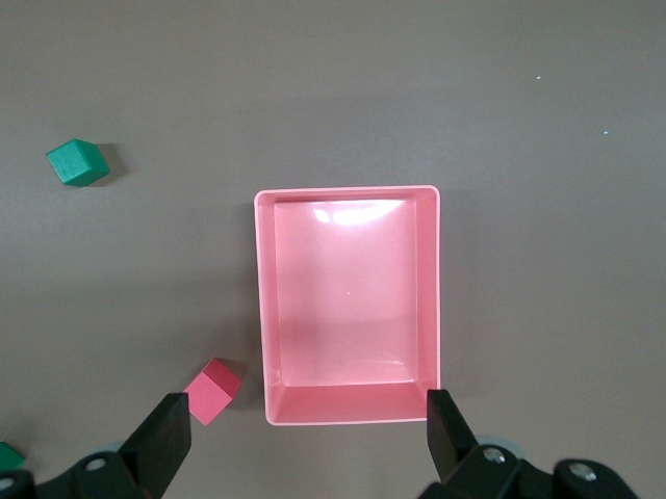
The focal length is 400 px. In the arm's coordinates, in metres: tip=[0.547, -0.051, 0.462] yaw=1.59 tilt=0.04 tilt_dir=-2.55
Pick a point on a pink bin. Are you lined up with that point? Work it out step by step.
Pink bin: at (265, 303)
Going straight down, the gripper lands at: (331, 264)
Gap right in the picture ≈ -0.090 m
Gap up in the picture ≈ -0.043 m
Picture right, in the arm's axes = (cos(yaw), sin(yaw)) = (cos(1.59), sin(1.59)) = (-0.019, 1.000)
Picture up, in the arm's axes = (-sin(yaw), cos(yaw)) = (-1.000, -0.019)
Move = gap right * picture right + gap up * picture up = -0.090 * (-0.019, 1.000) + (-0.043) * (-1.000, -0.019) = (0.045, -0.089) m
New position = tip + move = (0.547, -0.051) + (0.045, -0.089) = (0.592, -0.140) m
Length of the move = sqrt(0.045^2 + (-0.089)^2) = 0.100 m
Lined up (within 0.02 m)? 0.100 >= 0.02, so no
